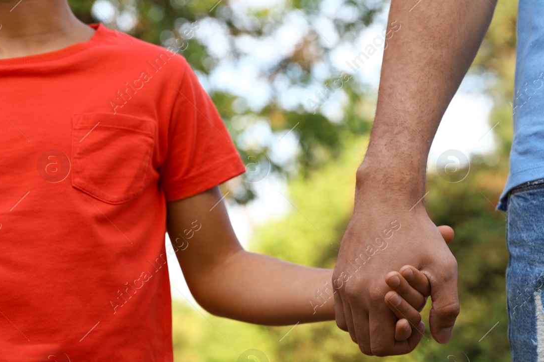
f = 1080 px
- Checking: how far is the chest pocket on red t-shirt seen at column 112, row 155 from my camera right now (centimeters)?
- 105.3 centimeters
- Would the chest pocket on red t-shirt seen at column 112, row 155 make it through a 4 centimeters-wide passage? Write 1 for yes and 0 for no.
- 0
